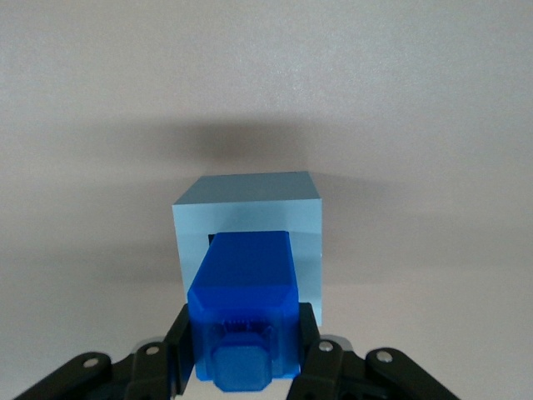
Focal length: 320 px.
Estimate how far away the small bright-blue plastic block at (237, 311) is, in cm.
13.5
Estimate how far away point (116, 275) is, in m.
0.296
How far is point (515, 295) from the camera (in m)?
0.297
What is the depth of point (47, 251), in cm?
29.0
